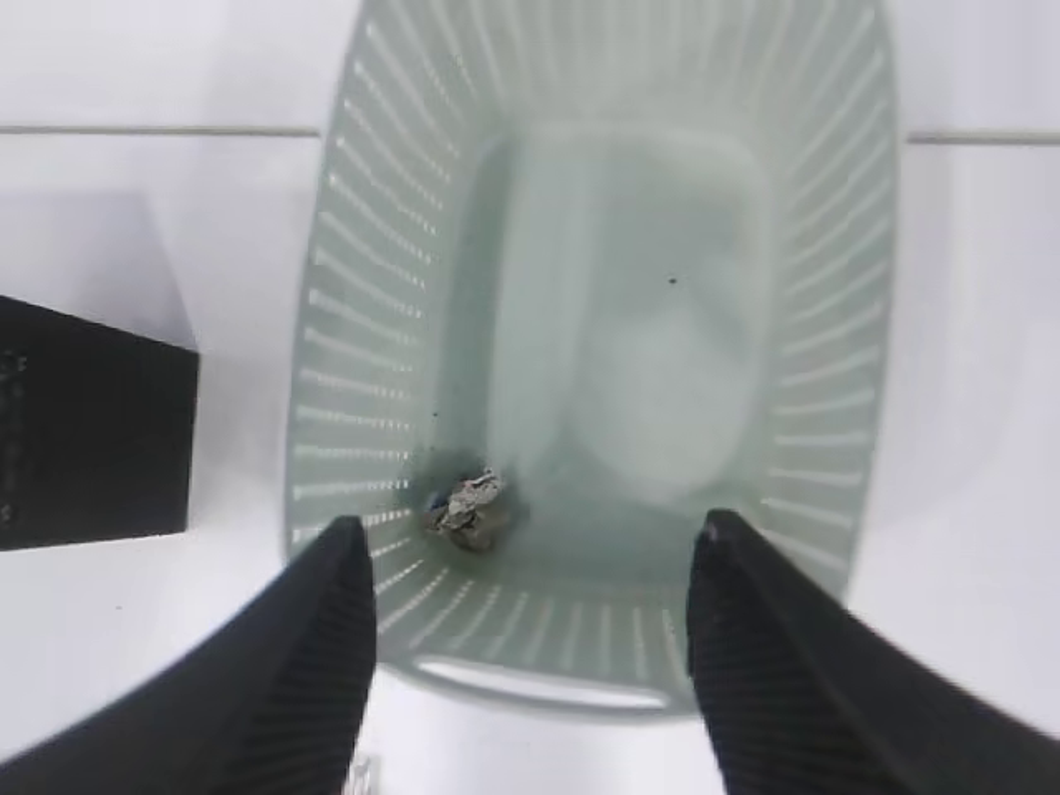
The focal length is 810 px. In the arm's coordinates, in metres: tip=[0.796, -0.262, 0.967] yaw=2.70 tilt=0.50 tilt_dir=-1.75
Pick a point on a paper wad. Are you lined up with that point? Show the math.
Paper wad: pixel (472, 505)
Spot straight below the gripper: (587, 461)
Error right in the picture: about -0.041 m
Error up in the picture: about -0.015 m
Picture right, in the arm's axes = (cos(yaw), sin(yaw)) = (cos(2.70), sin(2.70)) = (-0.904, 0.427)
Picture up, in the arm's axes = (-sin(yaw), cos(yaw)) = (-0.427, -0.904)
Move = error right * picture right + error up * picture up = -0.041 * (-0.904, 0.427) + (-0.015) * (-0.427, -0.904) = (0.043, -0.004) m
New position = tip + move = (0.796, -0.262) + (0.043, -0.004) = (0.839, -0.266) m
Distance to move = sqrt(0.043^2 + (-0.004)^2) = 0.043 m
Lined up (within 0.02 m)? 0.043 >= 0.02, so no
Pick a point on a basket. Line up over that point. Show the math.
Basket: pixel (383, 249)
Spot straight below the gripper: (587, 461)
Error right in the picture: about -0.066 m
Error up in the picture: about 0.075 m
Picture right, in the arm's axes = (cos(yaw), sin(yaw)) = (cos(2.70), sin(2.70)) = (-0.904, 0.427)
Picture up, in the arm's axes = (-sin(yaw), cos(yaw)) = (-0.427, -0.904)
Move = error right * picture right + error up * picture up = -0.066 * (-0.904, 0.427) + 0.075 * (-0.427, -0.904) = (0.028, -0.096) m
New position = tip + move = (0.796, -0.262) + (0.028, -0.096) = (0.824, -0.358) m
Distance to move = sqrt(0.028^2 + (-0.096)^2) = 0.100 m
Lined up before moving (within 0.02 m)? 0.100 >= 0.02, so no
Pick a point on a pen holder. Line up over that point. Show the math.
Pen holder: pixel (83, 423)
Spot straight below the gripper: (587, 461)
Error right in the picture: about -0.155 m
Error up in the picture: about 0.017 m
Picture right, in the arm's axes = (cos(yaw), sin(yaw)) = (cos(2.70), sin(2.70)) = (-0.904, 0.427)
Picture up, in the arm's axes = (-sin(yaw), cos(yaw)) = (-0.427, -0.904)
Move = error right * picture right + error up * picture up = -0.155 * (-0.904, 0.427) + 0.017 * (-0.427, -0.904) = (0.133, -0.082) m
New position = tip + move = (0.796, -0.262) + (0.133, -0.082) = (0.929, -0.344) m
Distance to move = sqrt(0.133^2 + (-0.082)^2) = 0.156 m
Lined up before moving (within 0.02 m)? 0.156 >= 0.02, so no
